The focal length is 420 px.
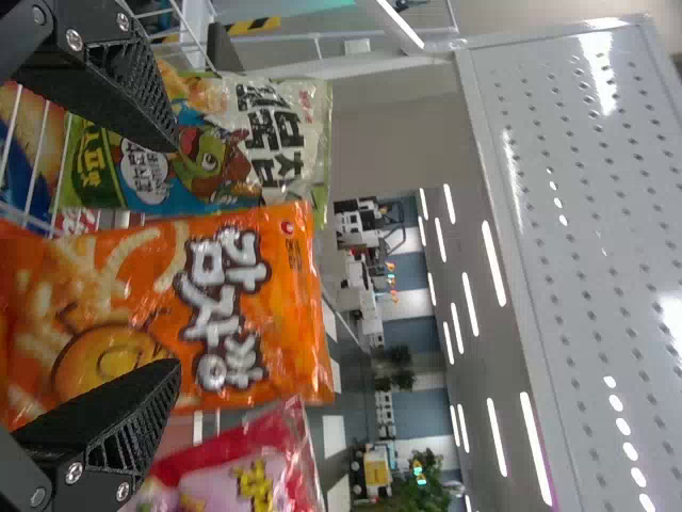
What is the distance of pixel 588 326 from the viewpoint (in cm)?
31.7

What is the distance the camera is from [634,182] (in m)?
0.349

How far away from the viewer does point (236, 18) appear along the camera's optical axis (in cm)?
215.8

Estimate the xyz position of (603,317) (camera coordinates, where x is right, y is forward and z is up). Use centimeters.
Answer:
(19.7, 31.8, -4.9)

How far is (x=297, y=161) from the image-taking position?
1.252ft

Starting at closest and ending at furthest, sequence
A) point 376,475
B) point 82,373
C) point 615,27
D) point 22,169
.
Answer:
point 82,373
point 22,169
point 615,27
point 376,475

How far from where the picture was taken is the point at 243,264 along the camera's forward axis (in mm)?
311

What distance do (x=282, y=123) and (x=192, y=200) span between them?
108 millimetres

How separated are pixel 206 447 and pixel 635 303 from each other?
13.24 inches

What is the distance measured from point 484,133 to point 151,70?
0.316 metres

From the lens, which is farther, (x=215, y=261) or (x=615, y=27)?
(x=615, y=27)

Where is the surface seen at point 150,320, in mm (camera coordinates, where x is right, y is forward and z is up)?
(-130, 278, -45)

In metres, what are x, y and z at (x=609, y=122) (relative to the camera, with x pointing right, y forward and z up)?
(0.234, 0.369, 0.117)

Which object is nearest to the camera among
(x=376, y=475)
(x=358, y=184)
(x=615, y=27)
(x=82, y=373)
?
(x=82, y=373)

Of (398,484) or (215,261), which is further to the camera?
(398,484)

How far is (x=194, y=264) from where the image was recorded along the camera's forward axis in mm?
295

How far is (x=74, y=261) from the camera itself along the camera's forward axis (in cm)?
26.5

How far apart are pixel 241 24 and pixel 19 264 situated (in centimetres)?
223.9

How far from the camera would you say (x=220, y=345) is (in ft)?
0.983

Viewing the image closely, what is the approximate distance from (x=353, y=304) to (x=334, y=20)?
17.101 feet

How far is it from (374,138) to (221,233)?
6.145 ft

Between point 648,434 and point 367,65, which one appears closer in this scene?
point 648,434

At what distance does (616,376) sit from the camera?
0.304 m
